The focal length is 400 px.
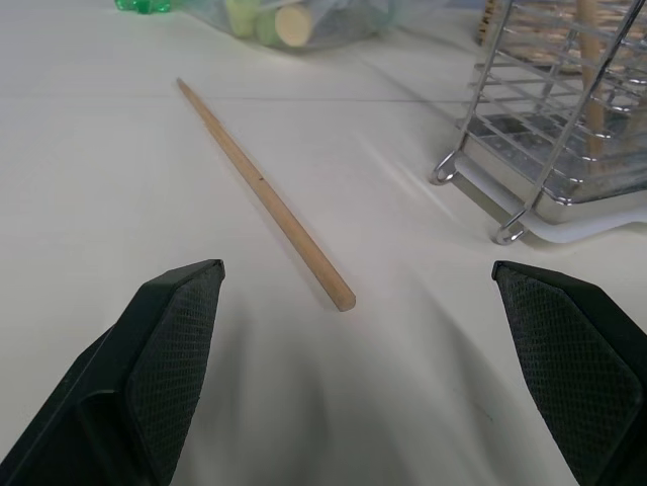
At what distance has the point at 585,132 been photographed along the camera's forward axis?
0.162 meters

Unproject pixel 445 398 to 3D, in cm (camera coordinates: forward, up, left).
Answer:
(12.5, -4.9, -3.9)

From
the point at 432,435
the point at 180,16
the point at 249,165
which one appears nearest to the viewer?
the point at 432,435

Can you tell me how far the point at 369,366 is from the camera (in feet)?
0.432

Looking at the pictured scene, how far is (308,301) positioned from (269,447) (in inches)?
2.15

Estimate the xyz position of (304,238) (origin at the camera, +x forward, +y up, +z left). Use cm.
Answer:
(17.5, 0.3, 0.8)

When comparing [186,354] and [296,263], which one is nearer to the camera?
[186,354]

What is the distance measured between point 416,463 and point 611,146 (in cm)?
15.9

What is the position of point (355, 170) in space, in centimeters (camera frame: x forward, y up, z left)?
(23.3, 4.3, -1.9)

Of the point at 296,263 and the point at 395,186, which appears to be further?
the point at 395,186

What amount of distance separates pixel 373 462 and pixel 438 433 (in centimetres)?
2.2

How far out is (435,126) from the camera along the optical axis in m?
0.293

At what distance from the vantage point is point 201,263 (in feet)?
0.322

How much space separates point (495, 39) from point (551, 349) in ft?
0.529

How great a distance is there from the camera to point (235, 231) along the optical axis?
17.7 centimetres

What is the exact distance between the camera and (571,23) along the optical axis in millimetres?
156

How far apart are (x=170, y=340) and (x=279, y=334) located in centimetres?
6.9

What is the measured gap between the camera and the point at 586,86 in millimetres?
151

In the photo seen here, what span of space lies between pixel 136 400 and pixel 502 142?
20.8cm

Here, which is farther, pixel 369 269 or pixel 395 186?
pixel 395 186

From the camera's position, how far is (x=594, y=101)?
0.499 ft

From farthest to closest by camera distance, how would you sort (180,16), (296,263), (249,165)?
(180,16)
(249,165)
(296,263)

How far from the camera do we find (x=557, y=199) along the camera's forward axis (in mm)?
184
